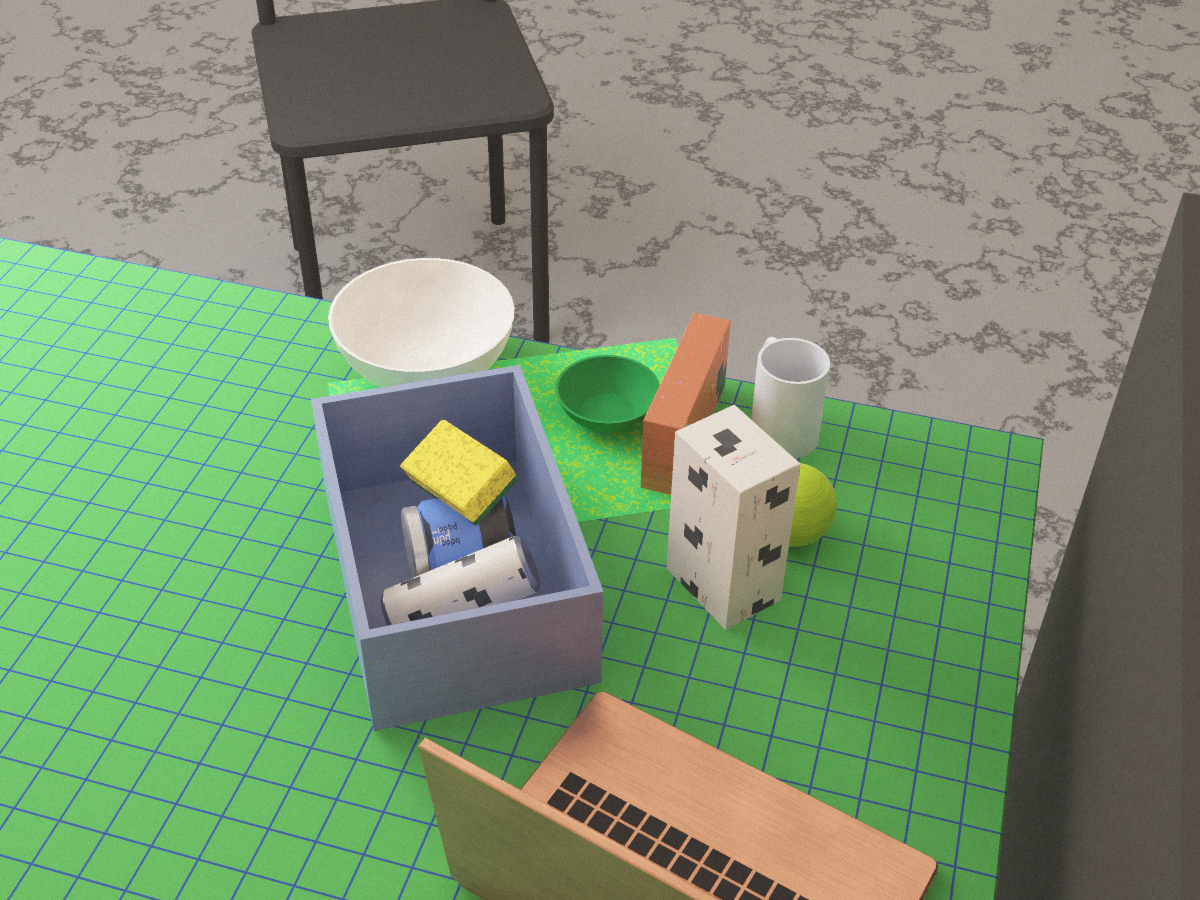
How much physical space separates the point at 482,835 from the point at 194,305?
0.858m

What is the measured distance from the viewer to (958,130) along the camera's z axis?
316.5 centimetres

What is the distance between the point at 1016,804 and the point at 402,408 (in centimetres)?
79.6

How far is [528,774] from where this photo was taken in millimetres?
1233

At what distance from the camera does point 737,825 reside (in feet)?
3.890

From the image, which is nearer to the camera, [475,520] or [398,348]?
[475,520]

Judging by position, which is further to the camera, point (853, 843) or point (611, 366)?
point (611, 366)

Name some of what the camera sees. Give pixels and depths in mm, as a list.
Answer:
- box [684,396]: 1446 mm

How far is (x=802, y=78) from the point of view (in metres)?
3.319

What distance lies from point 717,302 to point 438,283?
1.142 meters

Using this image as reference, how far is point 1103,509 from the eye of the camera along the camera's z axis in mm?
1424

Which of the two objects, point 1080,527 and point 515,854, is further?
point 1080,527

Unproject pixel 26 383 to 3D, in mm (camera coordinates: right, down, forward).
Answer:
(-611, -71, 1587)

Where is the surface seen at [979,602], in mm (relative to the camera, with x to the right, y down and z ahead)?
(351, 141, 1377)

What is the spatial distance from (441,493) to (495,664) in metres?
0.172

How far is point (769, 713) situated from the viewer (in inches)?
50.45

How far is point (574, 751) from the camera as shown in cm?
123.5

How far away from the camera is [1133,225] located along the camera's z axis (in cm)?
291.2
